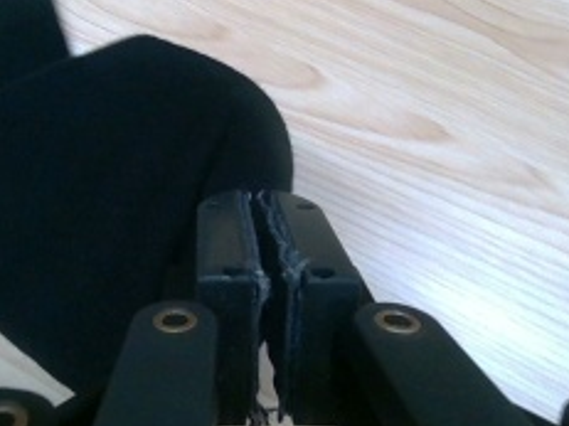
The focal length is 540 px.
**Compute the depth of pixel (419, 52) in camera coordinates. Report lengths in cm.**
22.0 centimeters

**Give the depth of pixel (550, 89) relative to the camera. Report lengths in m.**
0.222 meters

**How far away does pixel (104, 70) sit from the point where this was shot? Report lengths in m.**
0.195 meters

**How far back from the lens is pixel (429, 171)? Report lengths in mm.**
200 millimeters

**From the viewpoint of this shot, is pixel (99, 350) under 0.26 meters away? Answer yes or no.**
yes

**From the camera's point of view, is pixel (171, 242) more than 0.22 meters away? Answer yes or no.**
no

